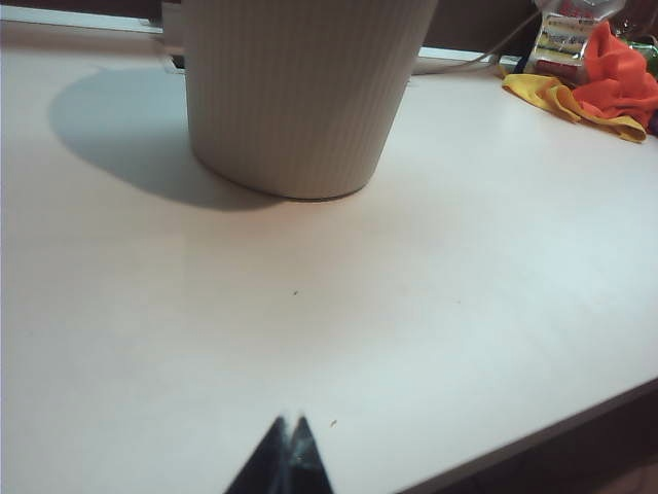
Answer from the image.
Operator: What's the distance from my viewpoint to pixel (48, 409)? Round it. Write numbers in words.
Robot: Twenty-three centimetres
Operator: Nearer to camera: pixel (631, 49), or pixel (452, 392)?
Robot: Pixel (452, 392)
Operator: Compute the depth of pixel (169, 325) in camera coordinates. Round it. Write numbers in words.
Robot: Twenty-eight centimetres
Operator: Depth reading at pixel (398, 187)? Round it. Write numbers in words.
Robot: Forty-eight centimetres
Operator: What's the depth of pixel (214, 378) in this frame? Round it. Write numbers in words.
Robot: Twenty-six centimetres
Operator: Does the gap between the lens and pixel (460, 391) exceed 70 centimetres? (Y/N)
Robot: N
